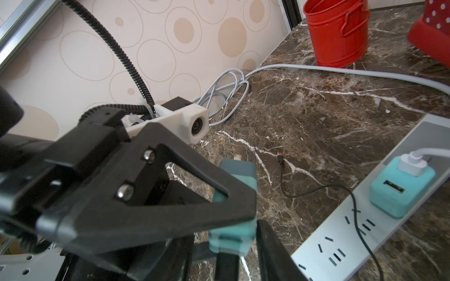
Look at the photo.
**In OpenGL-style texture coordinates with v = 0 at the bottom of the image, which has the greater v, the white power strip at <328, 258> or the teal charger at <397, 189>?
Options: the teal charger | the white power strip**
the teal charger

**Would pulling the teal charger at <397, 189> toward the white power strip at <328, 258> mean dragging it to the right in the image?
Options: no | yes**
no

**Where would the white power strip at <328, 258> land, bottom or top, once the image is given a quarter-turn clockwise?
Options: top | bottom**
bottom

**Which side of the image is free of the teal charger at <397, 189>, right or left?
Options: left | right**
left

